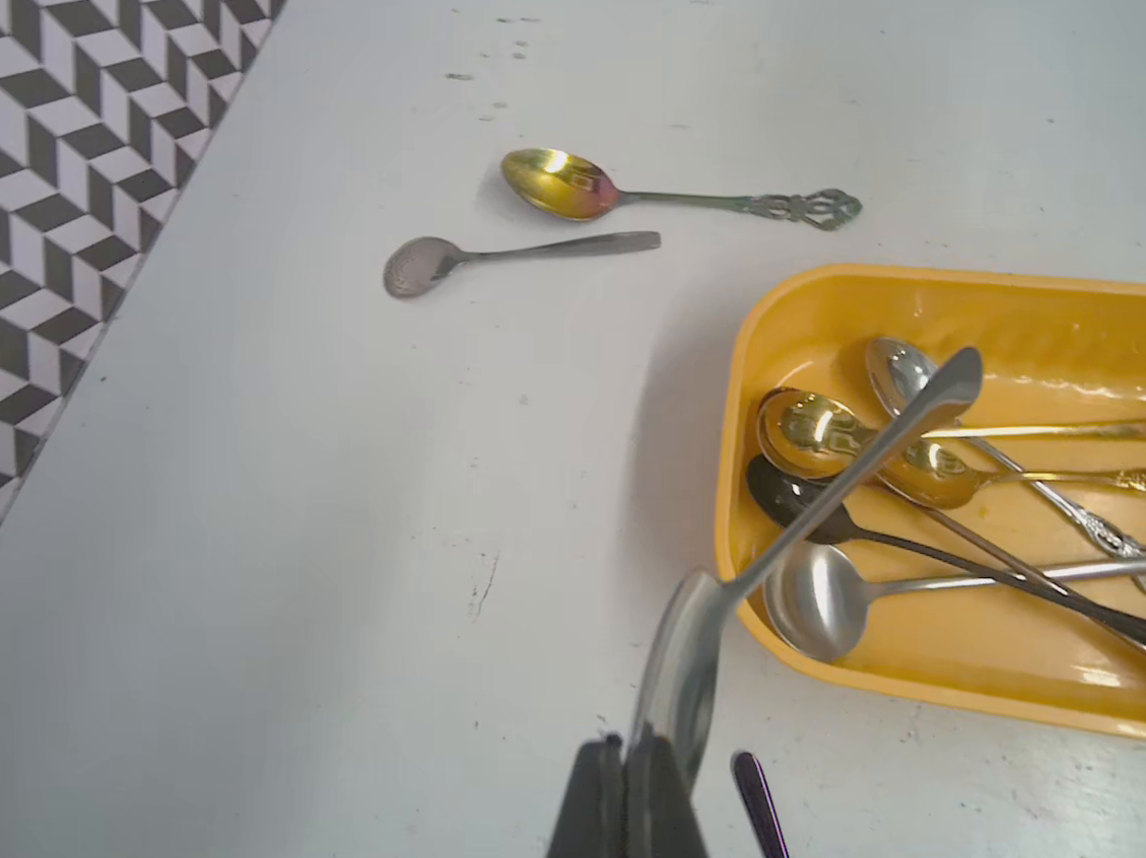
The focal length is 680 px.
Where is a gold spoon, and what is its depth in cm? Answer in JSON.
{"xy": [562, 183], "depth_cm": 38.5}
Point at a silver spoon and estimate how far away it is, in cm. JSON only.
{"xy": [426, 259], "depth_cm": 41.4}
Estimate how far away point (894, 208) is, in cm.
38.5
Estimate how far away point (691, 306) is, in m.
0.381
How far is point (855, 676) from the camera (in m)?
0.241
